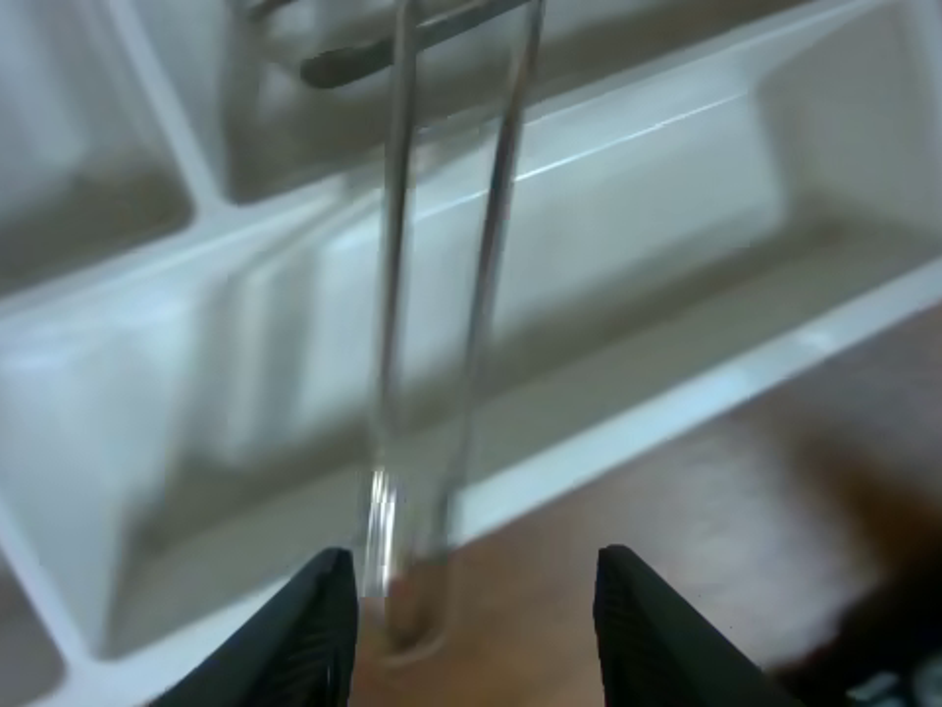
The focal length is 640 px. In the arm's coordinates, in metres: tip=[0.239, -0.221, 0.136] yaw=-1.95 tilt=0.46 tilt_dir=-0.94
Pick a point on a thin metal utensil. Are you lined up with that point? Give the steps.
Thin metal utensil: pixel (391, 295)
Where the gripper would land: (378, 420)
Error right in the picture ≈ 0.004 m
Error up in the picture ≈ 0.046 m
Picture right, in the arm's axes = (cos(yaw), sin(yaw)) = (cos(-1.95), sin(-1.95)) = (-0.370, -0.929)
Picture up, in the arm's axes = (-sin(yaw), cos(yaw)) = (0.929, -0.370)
Move = error right × picture right + error up × picture up = 0.004 × (-0.370, -0.929) + 0.046 × (0.929, -0.370) = (0.041, -0.021) m
New position = tip + move = (0.239, -0.221) + (0.041, -0.021) = (0.280, -0.242) m
Length of the move = √(0.041² + (-0.021)²) = 0.046 m
Lined up (within 0.02 m)? 0.046 ≥ 0.02, so no
